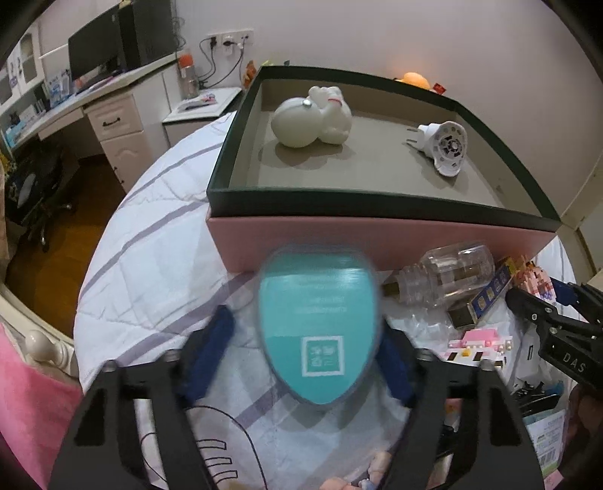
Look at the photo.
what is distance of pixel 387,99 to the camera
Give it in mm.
243 millimeters
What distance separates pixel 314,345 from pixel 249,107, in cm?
17.7 centimeters
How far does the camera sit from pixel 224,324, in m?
0.100 meters
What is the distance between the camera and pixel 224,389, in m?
0.092 meters
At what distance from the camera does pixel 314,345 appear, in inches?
3.3 inches
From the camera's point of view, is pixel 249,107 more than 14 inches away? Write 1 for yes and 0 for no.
0
